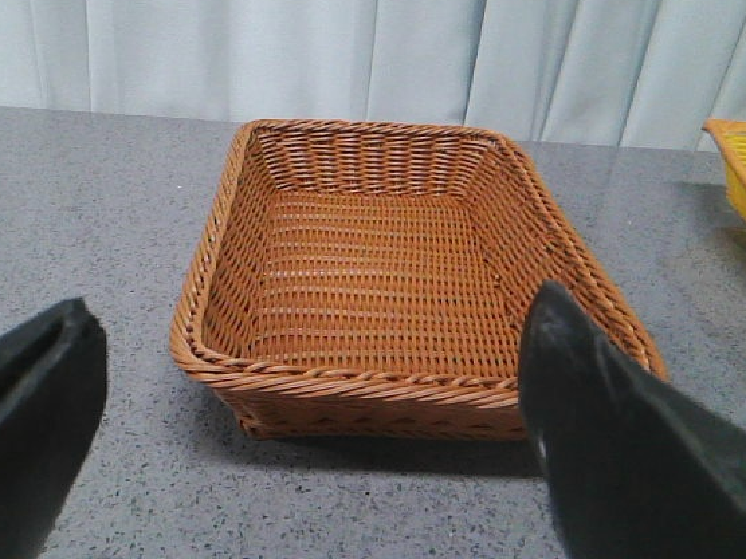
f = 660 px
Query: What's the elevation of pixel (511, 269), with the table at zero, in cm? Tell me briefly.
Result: Pixel (511, 269) is 2.8 centimeters above the table.
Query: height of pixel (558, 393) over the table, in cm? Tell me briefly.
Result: Relative to the table, the height of pixel (558, 393) is 20.7 centimeters.
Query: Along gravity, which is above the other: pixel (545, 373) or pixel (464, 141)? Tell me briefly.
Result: Of pixel (545, 373) and pixel (464, 141), pixel (545, 373) is higher.
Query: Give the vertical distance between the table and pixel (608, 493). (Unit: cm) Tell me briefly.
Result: Relative to the table, the height of pixel (608, 493) is 20.4 centimeters.
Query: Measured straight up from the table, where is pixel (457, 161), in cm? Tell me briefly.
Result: Relative to the table, the height of pixel (457, 161) is 4.4 centimeters.
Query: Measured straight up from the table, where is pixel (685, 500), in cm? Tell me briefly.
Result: Pixel (685, 500) is 21.4 centimeters above the table.
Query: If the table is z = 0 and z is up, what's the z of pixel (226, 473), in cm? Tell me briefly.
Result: Measured up from the table, pixel (226, 473) is at 0.0 centimeters.
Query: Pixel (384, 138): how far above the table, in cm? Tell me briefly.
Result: Relative to the table, the height of pixel (384, 138) is 6.0 centimeters.
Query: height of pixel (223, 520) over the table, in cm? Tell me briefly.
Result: Relative to the table, the height of pixel (223, 520) is 0.0 centimeters.
